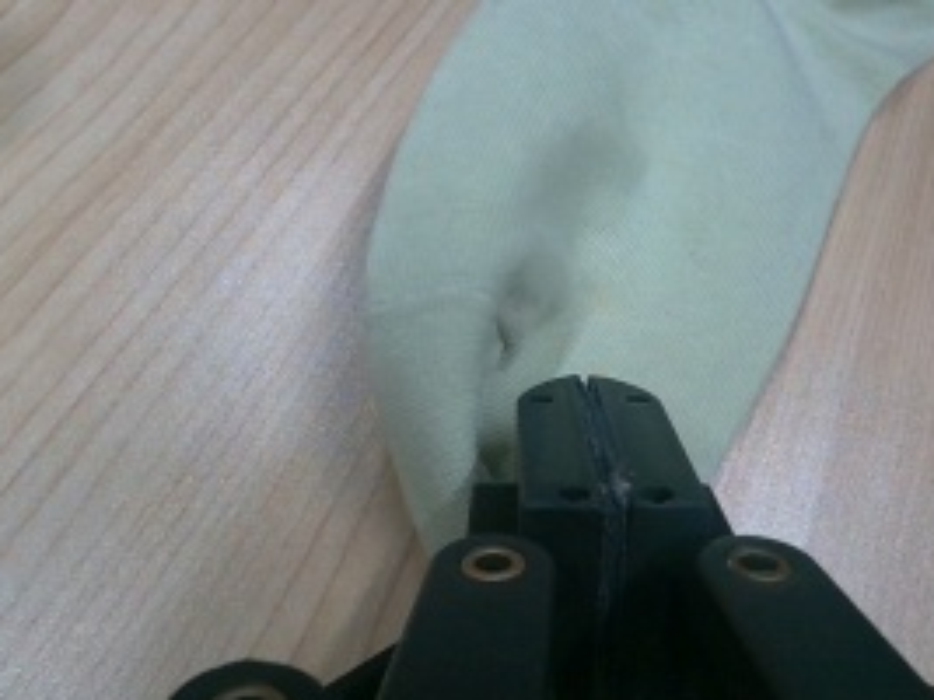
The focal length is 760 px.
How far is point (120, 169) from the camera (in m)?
0.128
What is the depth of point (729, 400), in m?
0.123
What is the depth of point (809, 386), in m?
0.129
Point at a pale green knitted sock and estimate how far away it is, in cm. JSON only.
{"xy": [631, 138], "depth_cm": 13.7}
